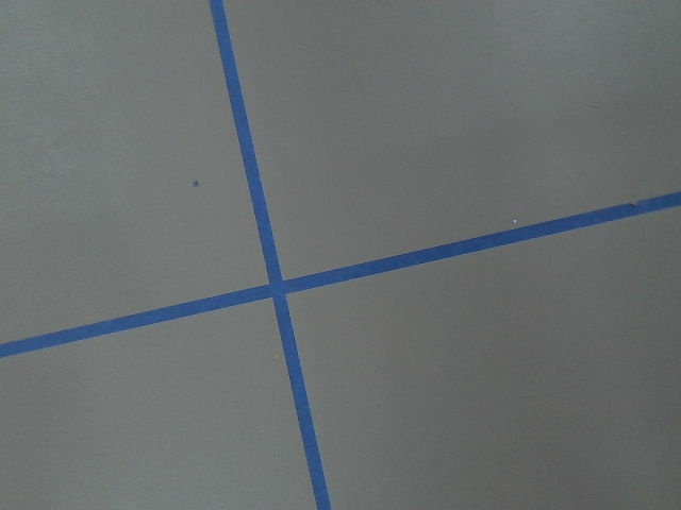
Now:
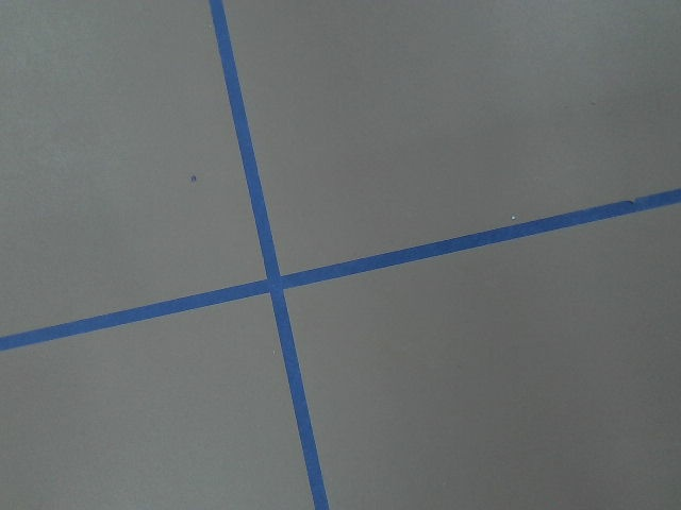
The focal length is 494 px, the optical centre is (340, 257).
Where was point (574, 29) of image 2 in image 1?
[574, 32]
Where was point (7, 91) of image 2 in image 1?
[9, 98]
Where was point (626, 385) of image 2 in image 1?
[629, 388]
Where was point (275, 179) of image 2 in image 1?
[276, 183]
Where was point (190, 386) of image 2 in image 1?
[193, 391]
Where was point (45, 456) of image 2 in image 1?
[47, 463]
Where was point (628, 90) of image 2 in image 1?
[628, 93]
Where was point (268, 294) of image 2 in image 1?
[270, 299]
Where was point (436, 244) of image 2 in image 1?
[438, 248]
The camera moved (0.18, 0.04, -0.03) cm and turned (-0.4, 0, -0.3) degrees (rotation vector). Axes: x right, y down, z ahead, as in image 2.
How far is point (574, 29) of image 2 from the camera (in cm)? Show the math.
Match in image 1: (574, 32)
Lens distortion: small
With the camera's turn undone = (574, 32) rotated by (0.4, 0, 0.3) degrees = (576, 29)
Shift in x = 576 - 574 = 2 px, too small to triangulate
Estimated depth ≈ 36.8 cm
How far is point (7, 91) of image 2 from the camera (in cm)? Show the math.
Match in image 1: (9, 98)
Lens distortion: small
With the camera's turn undone = (9, 98) rotated by (0.4, 0, 0.3) degrees = (9, 92)
Shift in x = 9 - 7 = 2 px, too small to triangulate
Estimated depth ≈ 38.3 cm
